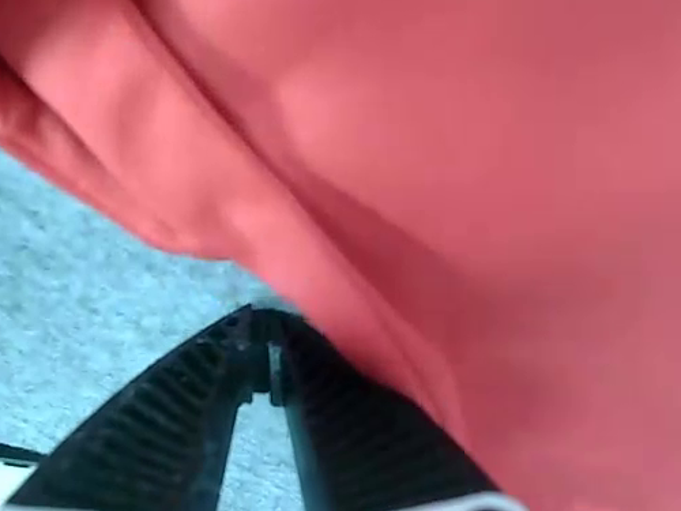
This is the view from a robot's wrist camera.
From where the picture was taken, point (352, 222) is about 9 centimeters away.
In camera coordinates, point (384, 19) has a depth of 7 centimeters.
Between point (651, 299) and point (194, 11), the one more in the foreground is point (194, 11).
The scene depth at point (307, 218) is 9 centimeters.
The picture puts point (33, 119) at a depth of 9 centimeters.
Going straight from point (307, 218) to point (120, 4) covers 4 centimeters.
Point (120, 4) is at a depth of 7 centimeters.
